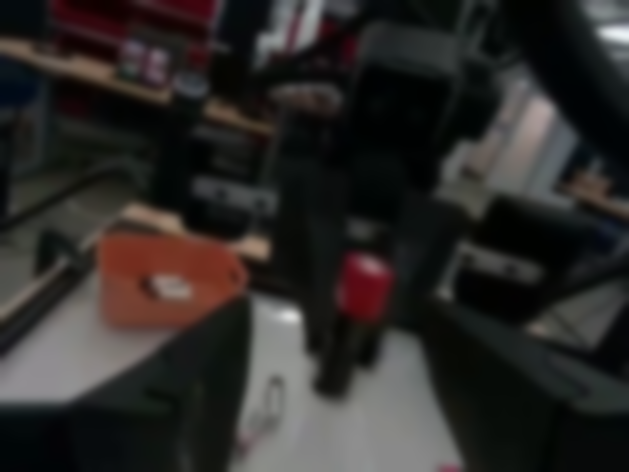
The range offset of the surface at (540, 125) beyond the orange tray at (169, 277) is 4.386 m.
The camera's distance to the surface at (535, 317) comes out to 0.213 m.
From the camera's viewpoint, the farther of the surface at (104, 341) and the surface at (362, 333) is the surface at (104, 341).
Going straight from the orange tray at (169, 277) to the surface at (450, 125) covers 0.406 m.
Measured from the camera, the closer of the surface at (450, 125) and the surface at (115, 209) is the surface at (450, 125).
